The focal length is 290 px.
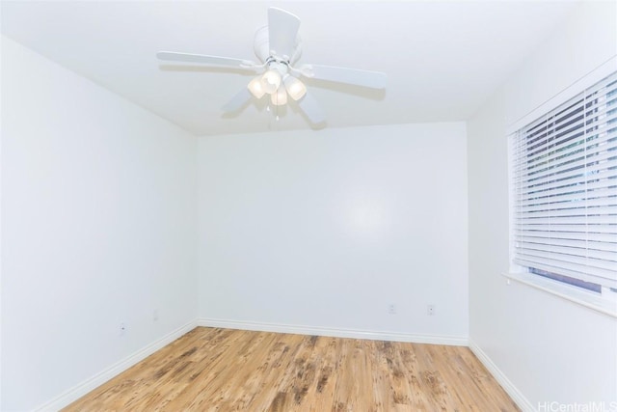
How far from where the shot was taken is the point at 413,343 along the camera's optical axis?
10.5 feet

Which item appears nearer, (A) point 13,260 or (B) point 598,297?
(B) point 598,297

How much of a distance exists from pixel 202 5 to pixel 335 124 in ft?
6.67

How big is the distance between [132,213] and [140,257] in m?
0.43

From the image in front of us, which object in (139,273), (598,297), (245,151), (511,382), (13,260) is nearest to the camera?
(598,297)

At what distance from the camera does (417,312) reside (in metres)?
3.25

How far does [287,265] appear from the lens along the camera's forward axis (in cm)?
354

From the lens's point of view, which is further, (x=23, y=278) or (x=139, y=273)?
(x=139, y=273)

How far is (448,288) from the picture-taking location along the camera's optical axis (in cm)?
320

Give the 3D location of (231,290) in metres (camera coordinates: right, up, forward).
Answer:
(-0.96, -1.06, 3.67)

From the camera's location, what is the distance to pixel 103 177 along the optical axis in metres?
2.46

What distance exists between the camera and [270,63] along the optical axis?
4.88 feet

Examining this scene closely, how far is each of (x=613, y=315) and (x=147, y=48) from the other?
2.86 m

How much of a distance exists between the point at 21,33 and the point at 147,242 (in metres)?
1.83

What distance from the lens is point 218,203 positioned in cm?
375

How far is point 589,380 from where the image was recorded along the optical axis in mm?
1464

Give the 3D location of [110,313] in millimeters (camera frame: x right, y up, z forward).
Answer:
(-1686, -911, 2496)

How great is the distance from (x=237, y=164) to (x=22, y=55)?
2111 mm

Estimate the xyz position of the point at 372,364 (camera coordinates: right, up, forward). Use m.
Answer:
(0.60, -1.48, 2.74)

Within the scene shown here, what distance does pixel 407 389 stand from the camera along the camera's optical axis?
2.34 meters

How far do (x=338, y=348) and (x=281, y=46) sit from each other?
2849 millimetres

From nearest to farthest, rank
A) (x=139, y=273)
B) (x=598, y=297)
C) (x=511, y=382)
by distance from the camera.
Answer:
(x=598, y=297) < (x=511, y=382) < (x=139, y=273)

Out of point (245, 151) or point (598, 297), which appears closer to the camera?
point (598, 297)
